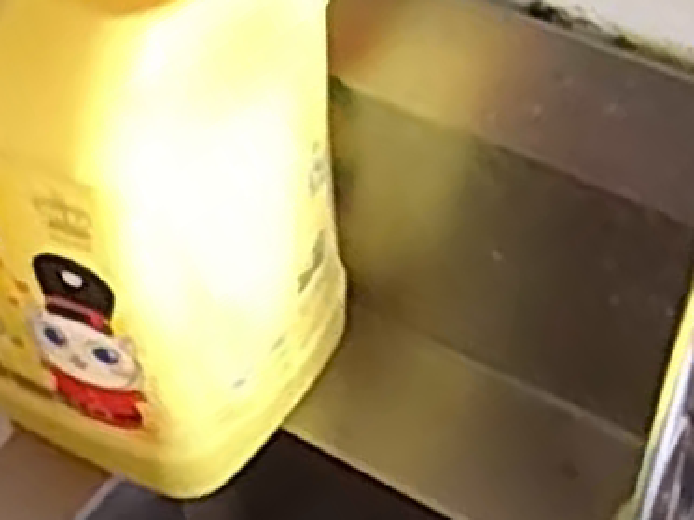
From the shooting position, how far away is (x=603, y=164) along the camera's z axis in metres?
0.524

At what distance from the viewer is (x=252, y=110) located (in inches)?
18.84

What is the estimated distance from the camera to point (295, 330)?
57.3 centimetres

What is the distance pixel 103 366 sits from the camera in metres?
0.530

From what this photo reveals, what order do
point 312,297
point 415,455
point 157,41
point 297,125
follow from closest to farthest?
point 157,41 < point 297,125 < point 312,297 < point 415,455

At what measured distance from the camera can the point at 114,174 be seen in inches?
17.37

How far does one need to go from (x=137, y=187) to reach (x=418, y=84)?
148 mm

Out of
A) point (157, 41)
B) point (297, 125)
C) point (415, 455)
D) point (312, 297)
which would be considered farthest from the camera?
point (415, 455)

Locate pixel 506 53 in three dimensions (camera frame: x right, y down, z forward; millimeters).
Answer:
(60, -78, 539)

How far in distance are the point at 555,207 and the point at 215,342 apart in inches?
5.38

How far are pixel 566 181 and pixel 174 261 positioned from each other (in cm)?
15.1

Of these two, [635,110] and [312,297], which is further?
[312,297]

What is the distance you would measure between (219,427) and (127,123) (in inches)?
6.59

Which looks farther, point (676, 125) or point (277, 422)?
point (277, 422)

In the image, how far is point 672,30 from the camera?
0.506 m

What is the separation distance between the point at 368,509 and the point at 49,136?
1.384 ft

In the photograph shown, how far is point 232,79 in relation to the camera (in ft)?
1.496

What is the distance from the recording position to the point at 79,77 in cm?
42.5

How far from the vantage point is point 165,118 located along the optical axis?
434 mm

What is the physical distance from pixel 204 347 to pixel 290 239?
5.3 cm

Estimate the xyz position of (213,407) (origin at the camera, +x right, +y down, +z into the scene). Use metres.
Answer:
(-0.051, 0.056, 0.547)

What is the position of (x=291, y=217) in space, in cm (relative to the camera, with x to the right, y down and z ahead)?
(-2.1, -1.6, 53.3)

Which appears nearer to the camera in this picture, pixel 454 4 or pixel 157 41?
pixel 157 41
